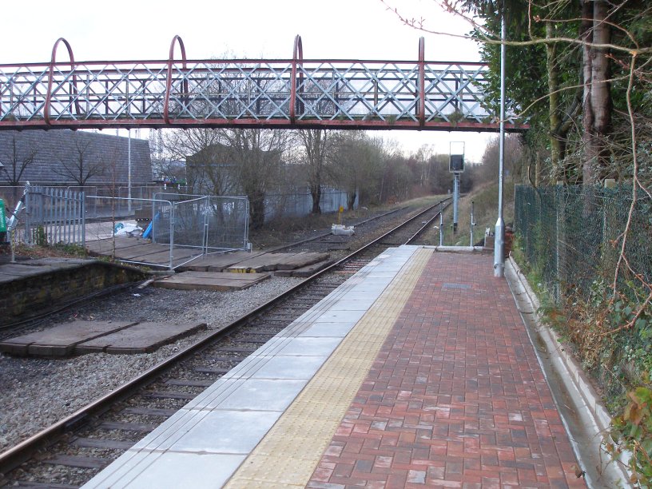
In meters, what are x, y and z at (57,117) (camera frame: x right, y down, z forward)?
(-9.48, -4.49, 22.06)

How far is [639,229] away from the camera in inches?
206

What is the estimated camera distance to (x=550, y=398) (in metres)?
6.27

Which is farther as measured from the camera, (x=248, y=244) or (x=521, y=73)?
(x=248, y=244)

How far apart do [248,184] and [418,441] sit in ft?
84.3

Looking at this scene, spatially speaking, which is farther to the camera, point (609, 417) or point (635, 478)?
point (609, 417)

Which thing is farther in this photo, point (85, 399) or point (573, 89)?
point (573, 89)

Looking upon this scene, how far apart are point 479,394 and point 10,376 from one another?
224 inches

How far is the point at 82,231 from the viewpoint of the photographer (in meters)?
17.6

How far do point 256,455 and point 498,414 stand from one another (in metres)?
2.30

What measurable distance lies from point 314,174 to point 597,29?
3327 cm

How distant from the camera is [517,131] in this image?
19.8 m

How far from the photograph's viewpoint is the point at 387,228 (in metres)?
36.8

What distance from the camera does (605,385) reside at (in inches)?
229

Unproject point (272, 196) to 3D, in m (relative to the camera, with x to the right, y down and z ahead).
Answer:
(-2.83, -2.53, 33.31)

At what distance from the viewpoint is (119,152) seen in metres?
47.3

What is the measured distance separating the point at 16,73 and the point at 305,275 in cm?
1387

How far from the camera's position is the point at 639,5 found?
9477mm

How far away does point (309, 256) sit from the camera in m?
19.4

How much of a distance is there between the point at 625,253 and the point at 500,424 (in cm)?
186

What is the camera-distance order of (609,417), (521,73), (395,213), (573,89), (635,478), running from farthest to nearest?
(395,213)
(521,73)
(573,89)
(609,417)
(635,478)

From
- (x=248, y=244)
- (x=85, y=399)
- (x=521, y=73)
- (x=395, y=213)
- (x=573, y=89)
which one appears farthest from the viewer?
(x=395, y=213)

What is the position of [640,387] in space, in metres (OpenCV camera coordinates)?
(1.84, 0.84, 3.66)
